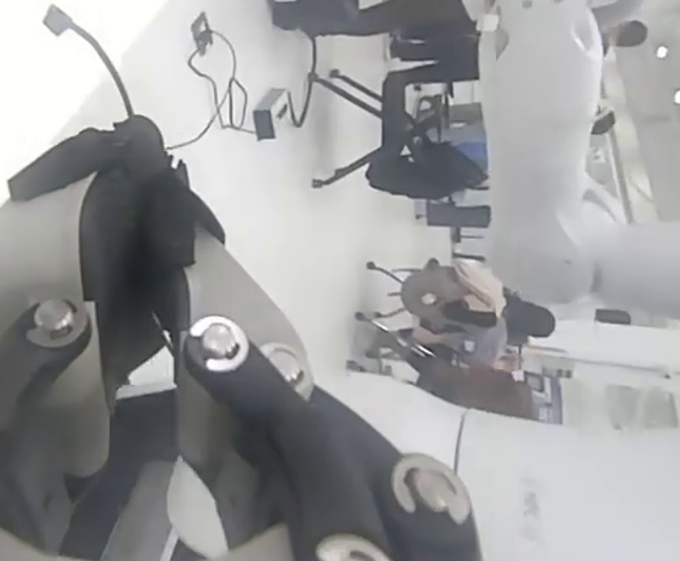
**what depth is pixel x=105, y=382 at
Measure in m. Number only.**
0.096

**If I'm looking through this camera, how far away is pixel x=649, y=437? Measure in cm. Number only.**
47.5

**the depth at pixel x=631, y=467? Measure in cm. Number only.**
44.7

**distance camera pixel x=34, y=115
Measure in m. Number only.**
0.302

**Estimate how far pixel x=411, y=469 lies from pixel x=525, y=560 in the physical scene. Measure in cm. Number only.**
35.4

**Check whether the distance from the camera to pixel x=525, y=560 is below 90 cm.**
yes

